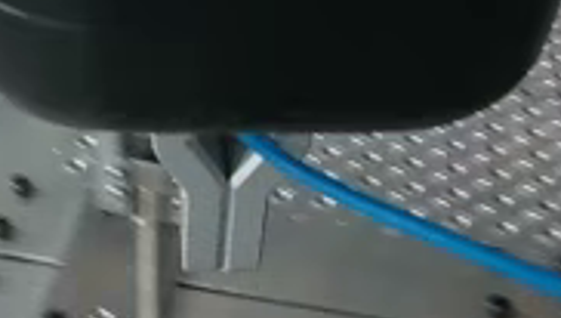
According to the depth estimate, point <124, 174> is 26 cm from the camera.
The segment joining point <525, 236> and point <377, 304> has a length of 9 cm.
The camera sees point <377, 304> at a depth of 39 cm.
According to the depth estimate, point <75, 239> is 40 cm from the camera.
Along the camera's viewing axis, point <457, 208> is 45 cm out.
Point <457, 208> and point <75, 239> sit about 18 cm from each other.
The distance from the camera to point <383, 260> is 41 cm.
